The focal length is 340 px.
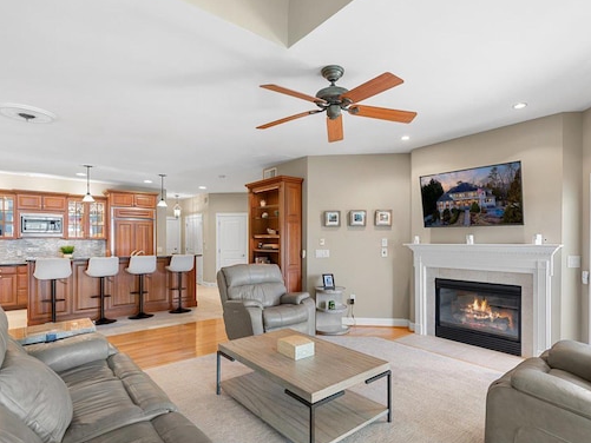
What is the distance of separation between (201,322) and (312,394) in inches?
159

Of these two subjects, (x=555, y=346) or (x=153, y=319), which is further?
(x=153, y=319)

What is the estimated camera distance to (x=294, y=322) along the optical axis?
3.92m

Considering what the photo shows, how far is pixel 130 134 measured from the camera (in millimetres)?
4337

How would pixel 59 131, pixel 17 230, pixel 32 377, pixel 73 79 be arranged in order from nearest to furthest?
1. pixel 32 377
2. pixel 73 79
3. pixel 59 131
4. pixel 17 230

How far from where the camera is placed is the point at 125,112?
3584mm

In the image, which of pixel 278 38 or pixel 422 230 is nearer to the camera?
pixel 278 38

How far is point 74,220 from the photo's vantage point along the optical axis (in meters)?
7.59

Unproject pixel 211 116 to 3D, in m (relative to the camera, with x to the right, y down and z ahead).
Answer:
(-0.87, -1.11, 3.64)

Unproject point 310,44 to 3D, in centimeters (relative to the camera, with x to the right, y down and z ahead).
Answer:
(11, -115, 221)

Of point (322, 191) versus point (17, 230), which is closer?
point (322, 191)

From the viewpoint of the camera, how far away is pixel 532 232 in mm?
3542

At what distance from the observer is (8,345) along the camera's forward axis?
1.89 meters

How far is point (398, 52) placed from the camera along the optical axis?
7.54 feet

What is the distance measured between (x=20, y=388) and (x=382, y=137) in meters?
4.04

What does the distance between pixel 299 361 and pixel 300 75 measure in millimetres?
2166

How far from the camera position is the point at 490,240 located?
3924 millimetres

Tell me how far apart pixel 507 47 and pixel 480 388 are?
2733 mm

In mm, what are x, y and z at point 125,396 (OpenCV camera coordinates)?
(-920, 959, 1878)

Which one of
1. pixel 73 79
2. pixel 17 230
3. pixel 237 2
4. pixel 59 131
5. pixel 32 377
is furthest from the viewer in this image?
pixel 17 230

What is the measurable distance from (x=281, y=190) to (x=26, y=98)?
3.06 m

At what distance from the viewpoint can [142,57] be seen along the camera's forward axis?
248cm

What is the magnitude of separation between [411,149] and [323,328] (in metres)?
2.91
